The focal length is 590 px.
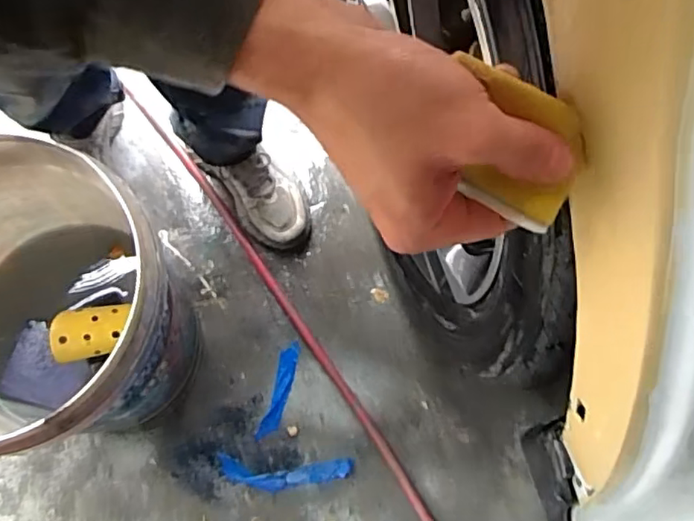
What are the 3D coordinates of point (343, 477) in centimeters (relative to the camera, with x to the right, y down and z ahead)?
(-0.5, 30.3, 81.4)

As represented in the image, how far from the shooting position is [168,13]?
0.647 feet

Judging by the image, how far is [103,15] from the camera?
7.72 inches

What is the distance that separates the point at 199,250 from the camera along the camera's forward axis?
0.910 m

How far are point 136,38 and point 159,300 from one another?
402mm

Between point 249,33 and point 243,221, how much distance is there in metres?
0.722

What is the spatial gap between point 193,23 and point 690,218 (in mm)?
192

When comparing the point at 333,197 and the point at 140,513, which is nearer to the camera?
the point at 140,513

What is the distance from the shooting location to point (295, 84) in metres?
0.209

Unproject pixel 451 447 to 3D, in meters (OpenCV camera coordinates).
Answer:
(0.149, 0.267, 0.840)

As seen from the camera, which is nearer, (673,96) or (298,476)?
(673,96)

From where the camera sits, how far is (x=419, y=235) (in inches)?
9.42

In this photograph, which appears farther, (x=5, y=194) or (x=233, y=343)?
(x=233, y=343)

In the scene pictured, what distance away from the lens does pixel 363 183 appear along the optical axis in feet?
0.775

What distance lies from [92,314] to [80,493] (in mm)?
279

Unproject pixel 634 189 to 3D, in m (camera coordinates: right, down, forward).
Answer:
(0.110, -0.027, 0.233)

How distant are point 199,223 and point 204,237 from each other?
2.5 centimetres

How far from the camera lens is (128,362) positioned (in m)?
0.541

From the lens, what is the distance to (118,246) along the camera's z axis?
2.564 feet

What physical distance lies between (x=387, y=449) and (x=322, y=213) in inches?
14.55

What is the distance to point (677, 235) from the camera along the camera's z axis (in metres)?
0.232

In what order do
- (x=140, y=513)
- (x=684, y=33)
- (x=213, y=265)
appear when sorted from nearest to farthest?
1. (x=684, y=33)
2. (x=140, y=513)
3. (x=213, y=265)

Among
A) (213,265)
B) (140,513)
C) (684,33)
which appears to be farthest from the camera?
(213,265)
